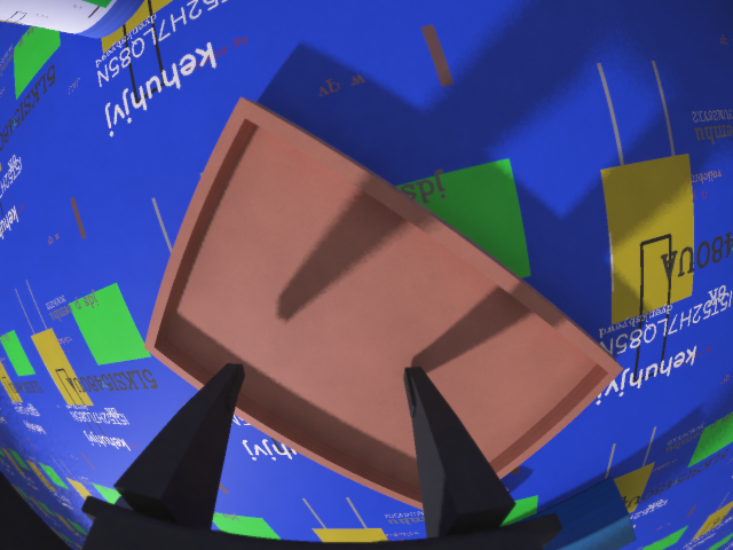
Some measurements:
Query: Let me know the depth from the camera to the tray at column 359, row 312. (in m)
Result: 0.127 m
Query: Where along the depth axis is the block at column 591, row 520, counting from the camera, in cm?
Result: 13.2 cm
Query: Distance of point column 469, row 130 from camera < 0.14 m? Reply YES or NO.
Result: YES
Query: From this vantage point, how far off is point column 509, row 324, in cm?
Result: 12.1 cm
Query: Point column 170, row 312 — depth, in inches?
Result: 5.3 in
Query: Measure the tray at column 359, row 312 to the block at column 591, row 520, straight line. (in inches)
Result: 7.2 in
